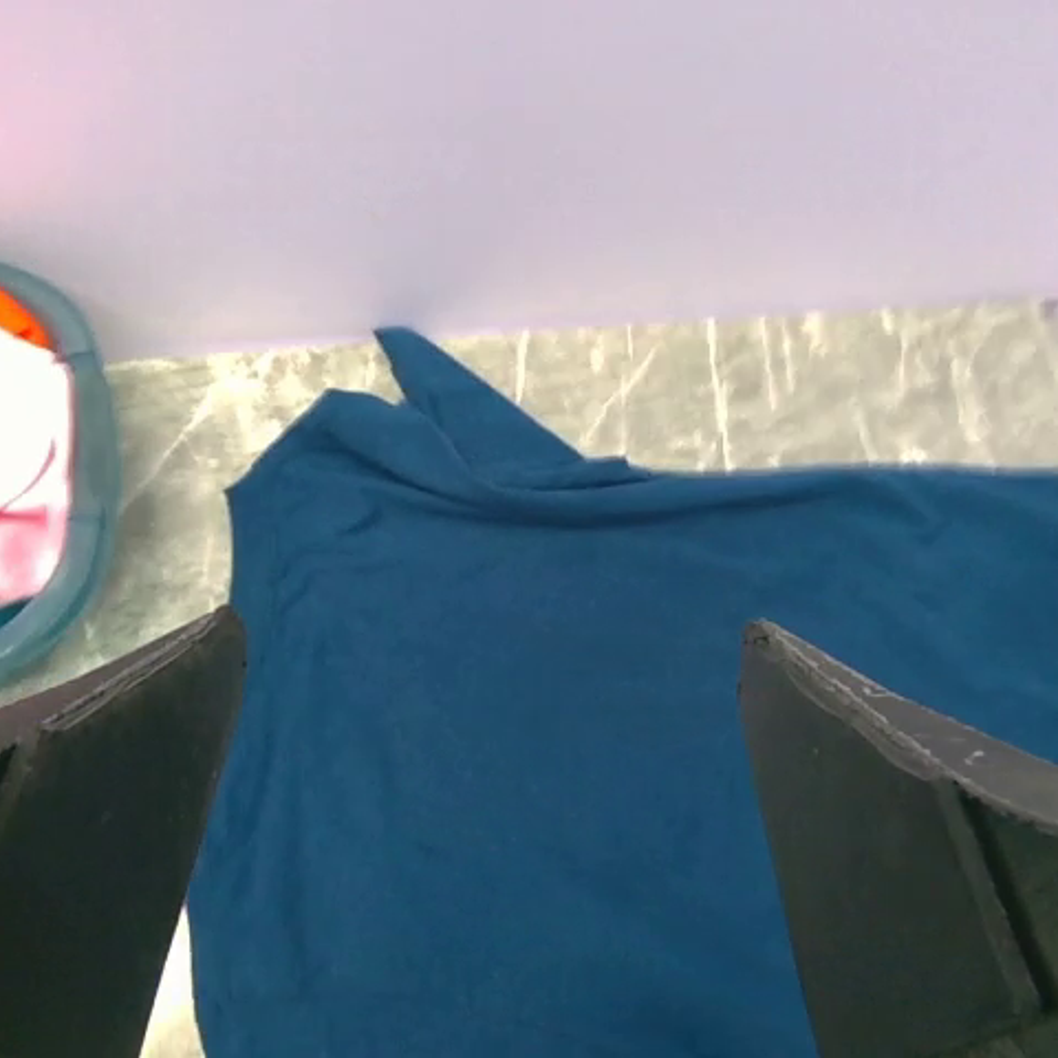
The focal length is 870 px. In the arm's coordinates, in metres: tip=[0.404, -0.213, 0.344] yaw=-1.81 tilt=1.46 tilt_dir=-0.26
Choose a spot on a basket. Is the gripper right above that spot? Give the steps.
Basket: pixel (84, 508)
Going straight down, the gripper lands at: (362, 926)
Error right in the image: about -0.156 m
Error up in the image: about 0.166 m
Image right, in the arm's axes = (cos(yaw), sin(yaw)) = (cos(-1.81), sin(-1.81)) = (-0.237, -0.972)
Image up, in the arm's axes = (-sin(yaw), cos(yaw)) = (0.972, -0.237)
Move = error right * image right + error up * image up = -0.156 * (-0.237, -0.972) + 0.166 * (0.972, -0.237) = (0.198, 0.112) m
New position = tip + move = (0.404, -0.213) + (0.198, 0.112) = (0.602, -0.101) m
Length of the move = sqrt(0.198^2 + 0.112^2) = 0.227 m
Lined up (within 0.02 m)? 0.227 >= 0.02, so no
